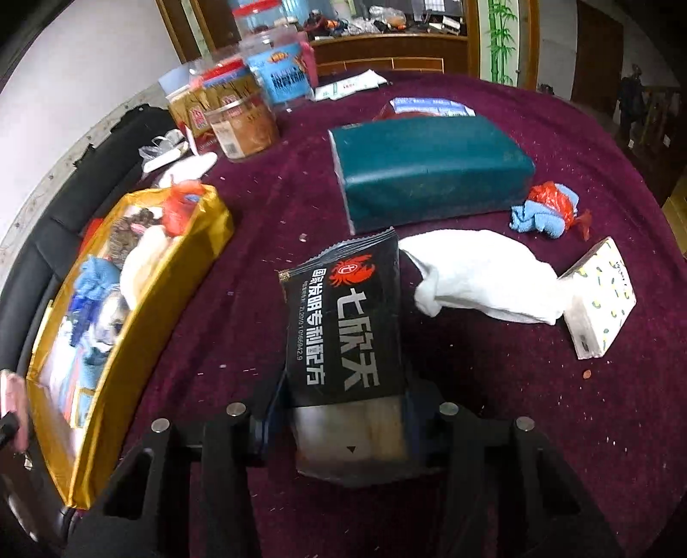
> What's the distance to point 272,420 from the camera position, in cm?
Roughly 7.7 cm.
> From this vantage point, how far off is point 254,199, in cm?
Roughly 24.1 cm.
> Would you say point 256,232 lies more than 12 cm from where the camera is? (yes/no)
Yes.
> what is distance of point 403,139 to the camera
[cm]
Roughly 16.1 cm.
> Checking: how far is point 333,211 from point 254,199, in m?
Roughly 0.090 m.
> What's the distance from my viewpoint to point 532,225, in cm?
Roughly 15.4 cm.
